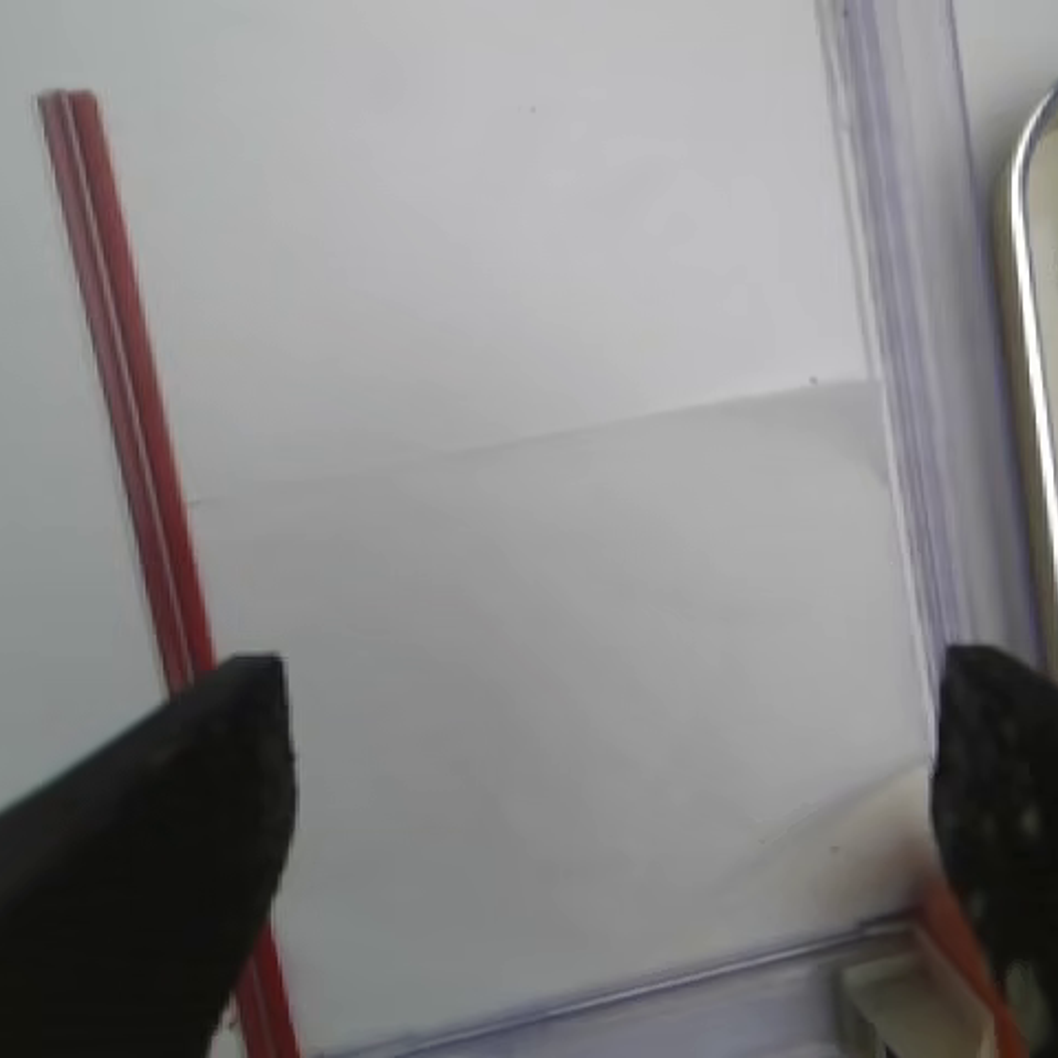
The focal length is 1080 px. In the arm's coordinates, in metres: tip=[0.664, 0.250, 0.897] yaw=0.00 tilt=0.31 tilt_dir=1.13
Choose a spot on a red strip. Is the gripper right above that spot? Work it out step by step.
Red strip: pixel (133, 483)
Spot straight below the gripper: (532, 556)
Error right in the picture ≈ -0.082 m
Error up in the picture ≈ 0.017 m
Picture right, in the arm's axes = (cos(yaw), sin(yaw)) = (cos(0.00), sin(0.00)) = (1.000, 0.000)
Picture up, in the arm's axes = (-sin(yaw), cos(yaw)) = (0.000, 1.000)
Move = error right × picture right + error up × picture up = -0.082 × (1.000, 0.000) + 0.017 × (0.000, 1.000) = (-0.082, 0.017) m
New position = tip + move = (0.664, 0.250) + (-0.082, 0.017) = (0.582, 0.267) m
Length of the move = √((-0.082)² + 0.017²) = 0.084 m
Lined up (within 0.02 m)? 0.084 ≥ 0.02, so no
